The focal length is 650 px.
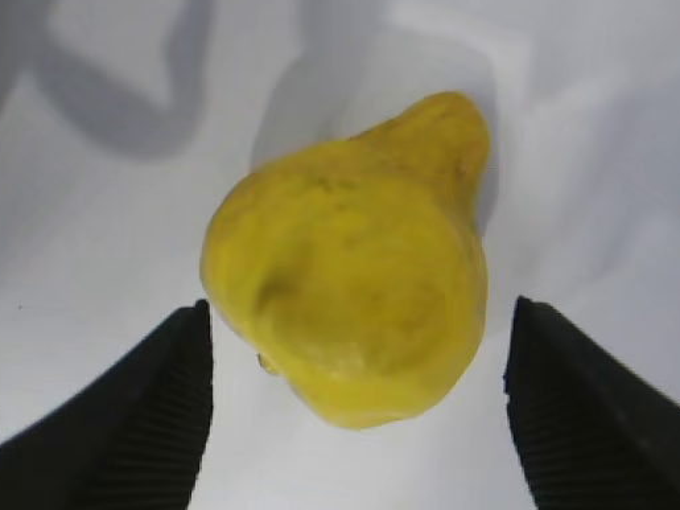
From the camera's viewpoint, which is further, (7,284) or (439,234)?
(7,284)

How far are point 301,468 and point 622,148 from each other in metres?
0.143

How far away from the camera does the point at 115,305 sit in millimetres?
215

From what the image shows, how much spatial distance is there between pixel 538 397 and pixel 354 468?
124 mm

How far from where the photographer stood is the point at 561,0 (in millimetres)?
188

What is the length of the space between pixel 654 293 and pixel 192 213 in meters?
0.146

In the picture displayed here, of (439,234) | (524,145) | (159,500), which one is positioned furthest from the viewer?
(524,145)

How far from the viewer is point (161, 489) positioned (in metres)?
0.098

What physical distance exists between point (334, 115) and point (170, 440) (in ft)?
0.406

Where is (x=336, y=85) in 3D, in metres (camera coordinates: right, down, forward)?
(-0.001, -0.053, 0.198)

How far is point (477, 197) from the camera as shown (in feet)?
0.644

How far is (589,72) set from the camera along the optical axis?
0.624 ft

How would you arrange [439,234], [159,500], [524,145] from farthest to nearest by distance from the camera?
[524,145] → [439,234] → [159,500]

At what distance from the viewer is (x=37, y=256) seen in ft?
0.704

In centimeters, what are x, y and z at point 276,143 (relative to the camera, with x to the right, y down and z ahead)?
(-2.0, -3.5, 20.2)

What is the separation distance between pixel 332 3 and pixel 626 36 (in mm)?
89

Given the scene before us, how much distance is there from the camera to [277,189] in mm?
147

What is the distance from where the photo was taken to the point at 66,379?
220 millimetres

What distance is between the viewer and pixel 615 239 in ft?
0.648

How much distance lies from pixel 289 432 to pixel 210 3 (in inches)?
5.44

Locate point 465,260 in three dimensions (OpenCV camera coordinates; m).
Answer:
(0.028, 0.001, 0.145)

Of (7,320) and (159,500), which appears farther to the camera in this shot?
(7,320)
